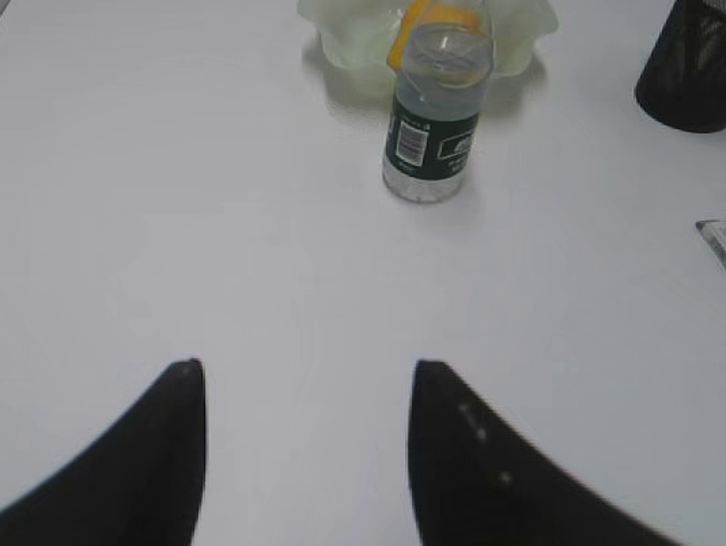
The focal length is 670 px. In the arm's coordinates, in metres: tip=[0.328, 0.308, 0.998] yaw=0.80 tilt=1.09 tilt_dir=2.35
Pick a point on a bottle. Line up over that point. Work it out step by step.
Bottle: at (443, 75)
Spot straight below the gripper: below the picture
Offset right in the picture ≈ 0.091 m
Offset up in the picture ≈ 0.285 m
Picture right, in the arm's axes = (cos(yaw), sin(yaw)) = (cos(0.80), sin(0.80)) = (0.697, 0.717)
Picture up, in the arm's axes = (-sin(yaw), cos(yaw)) = (-0.717, 0.697)
Move = offset right × picture right + offset up × picture up = 0.091 × (0.697, 0.717) + 0.285 × (-0.717, 0.697) = (-0.141, 0.264) m
Goal = tip + move = (0.328, 0.308) + (-0.141, 0.264) = (0.187, 0.572) m
Length of the move = √((-0.141)² + 0.264²) = 0.299 m
Lined up before the move (within 0.02 m)? 0.299 ≥ 0.02, so no
